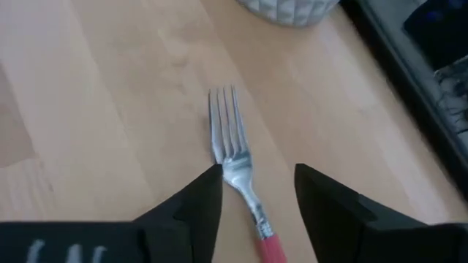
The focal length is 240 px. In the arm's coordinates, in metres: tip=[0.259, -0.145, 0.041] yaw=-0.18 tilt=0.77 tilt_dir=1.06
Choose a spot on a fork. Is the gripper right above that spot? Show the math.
Fork: pixel (235, 166)
Where the gripper would land: (227, 186)
Gap right in the picture ≈ 0.006 m
Gap up in the picture ≈ 0.013 m
Picture right, in the arm's axes = (cos(yaw), sin(yaw)) = (cos(-0.18), sin(-0.18)) = (0.984, -0.179)
Picture up, in the arm's axes = (-sin(yaw), cos(yaw)) = (0.179, 0.984)
Move = gap right * picture right + gap up * picture up = 0.006 * (0.984, -0.179) + 0.013 * (0.179, 0.984) = (0.008, 0.012) m
New position = tip + move = (0.259, -0.145) + (0.008, 0.012) = (0.267, -0.133) m
Distance to move = sqrt(0.008^2 + 0.012^2) = 0.014 m
Lined up (within 0.02 m)? 0.014 < 0.02, so yes
